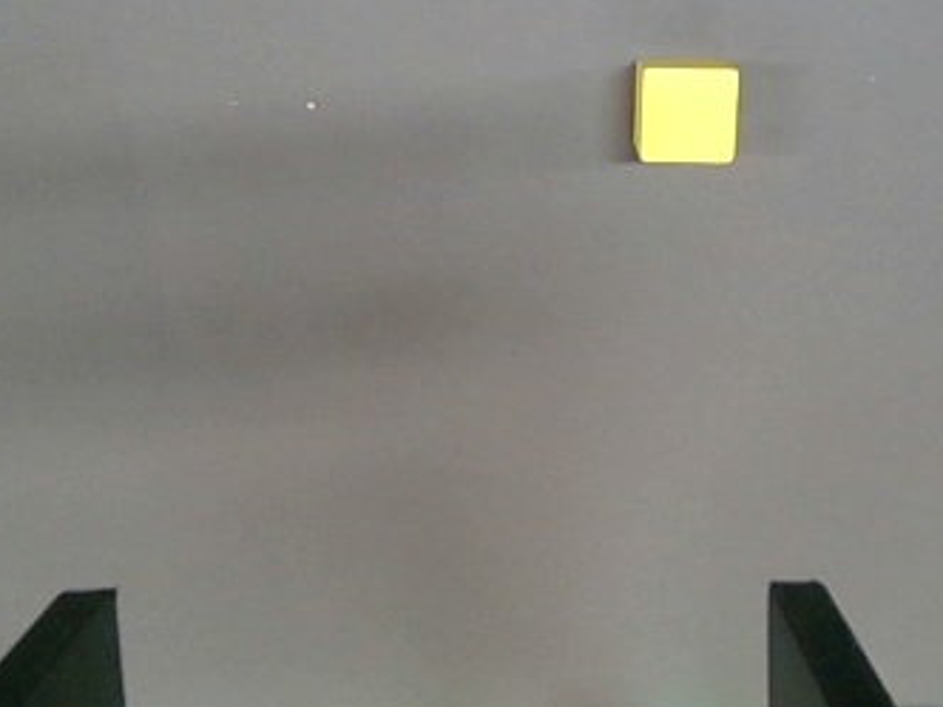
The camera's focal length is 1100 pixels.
Is the gripper to the left of the small bright yellow cube block at pixel <685, 123> in the image? (Y/N)
Answer:
Y
If the hand keeps moving straight where it points, how far until the fingertips are level with the small bright yellow cube block at pixel <685, 123>? Reply in plain English.
Answer:
The forward distance from the fingertips along the gripper's axis to the small bright yellow cube block at pixel <685, 123> is 41.3 cm.
